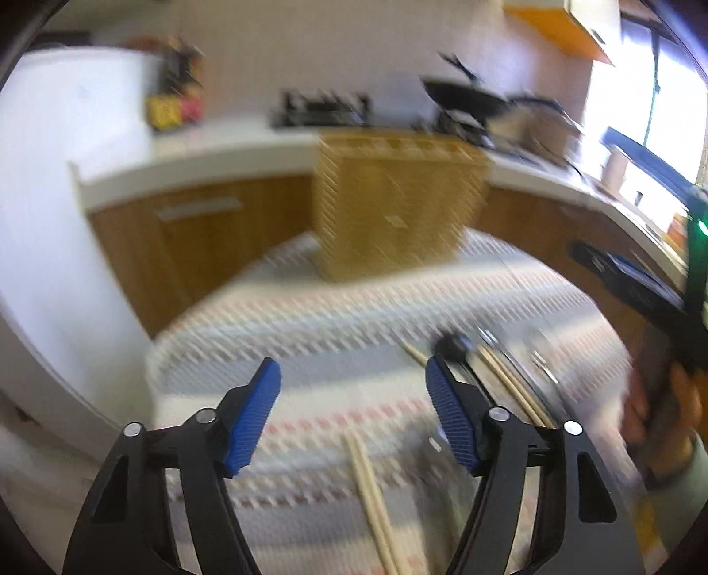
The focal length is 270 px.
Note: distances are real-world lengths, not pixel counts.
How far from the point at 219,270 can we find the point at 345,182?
34.4cm

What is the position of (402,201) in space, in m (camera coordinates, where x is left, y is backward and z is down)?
(-0.044, -0.234, -0.082)

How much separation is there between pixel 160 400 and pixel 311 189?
0.35m

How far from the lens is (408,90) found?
2.608 ft

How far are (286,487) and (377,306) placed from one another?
18.4 centimetres

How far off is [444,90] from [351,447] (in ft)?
2.67

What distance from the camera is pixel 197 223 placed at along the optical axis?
1.223 feet

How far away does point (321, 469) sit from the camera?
0.510 ft

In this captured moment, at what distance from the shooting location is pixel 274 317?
0.808 ft

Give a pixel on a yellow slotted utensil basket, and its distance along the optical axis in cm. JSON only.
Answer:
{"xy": [394, 208], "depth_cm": 23.7}

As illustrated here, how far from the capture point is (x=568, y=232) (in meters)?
0.68

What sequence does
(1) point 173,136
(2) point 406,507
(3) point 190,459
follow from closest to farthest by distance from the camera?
(3) point 190,459
(2) point 406,507
(1) point 173,136

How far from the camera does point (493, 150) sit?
53.6 centimetres

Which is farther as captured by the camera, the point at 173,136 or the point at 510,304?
the point at 173,136

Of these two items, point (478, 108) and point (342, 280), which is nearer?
point (342, 280)

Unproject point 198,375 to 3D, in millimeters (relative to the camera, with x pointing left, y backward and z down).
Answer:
(129, -192, 69)

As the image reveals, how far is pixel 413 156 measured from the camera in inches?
7.92

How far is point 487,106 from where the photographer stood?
0.54 metres

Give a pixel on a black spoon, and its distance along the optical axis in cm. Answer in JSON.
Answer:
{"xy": [452, 345], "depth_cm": 24.2}
